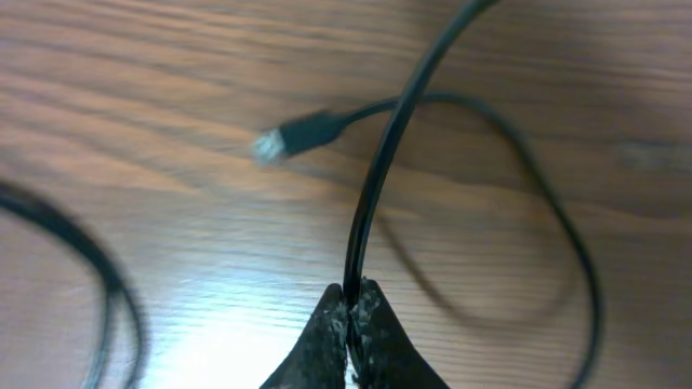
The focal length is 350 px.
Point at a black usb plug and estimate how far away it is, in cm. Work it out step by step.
Location: (310, 131)
Opposite edges: (253, 153), (343, 119)
Span in pixels = √((343 - 253)² + (153 - 119)²) = 96 px
Actual span ≈ 4.7 cm
Distance from the camera = focal length × actual span / span in pixels = 350 × 4.7 / 96 = 17.1 cm
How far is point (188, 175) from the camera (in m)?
0.17
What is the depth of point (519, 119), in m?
0.17
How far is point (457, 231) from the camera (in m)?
0.17
